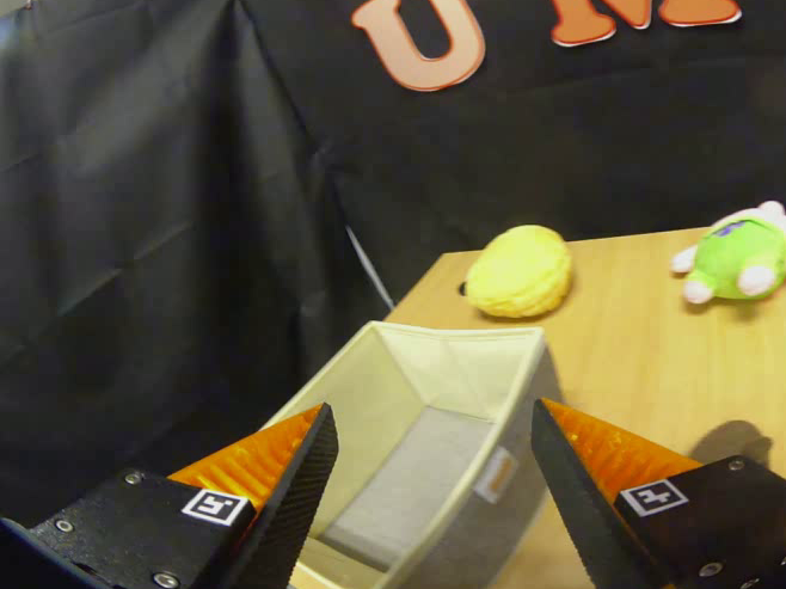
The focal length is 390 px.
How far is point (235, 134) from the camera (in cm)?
90.1
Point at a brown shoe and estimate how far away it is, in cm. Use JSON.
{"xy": [710, 453], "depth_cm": 24.5}
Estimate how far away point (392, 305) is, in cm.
116.7
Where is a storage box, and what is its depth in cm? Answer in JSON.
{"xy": [434, 501], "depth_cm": 32.6}
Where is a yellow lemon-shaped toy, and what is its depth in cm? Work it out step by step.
Pixel: (519, 274)
Edge pixels: (468, 271), (570, 271)
Size in pixels = 570 - 468 = 102 px
Physical size ≈ 15.0 cm
Distance from the camera = focal length * physical size / size in pixels = 390 * 15.0 / 102 = 57.4 cm
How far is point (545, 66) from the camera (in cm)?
64.8
